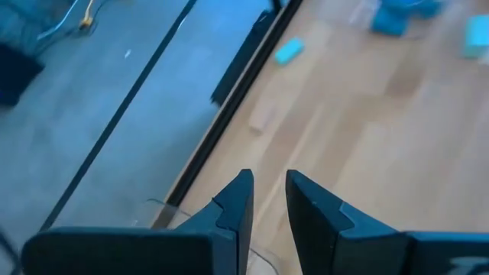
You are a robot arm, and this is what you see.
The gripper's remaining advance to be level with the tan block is 355 mm.
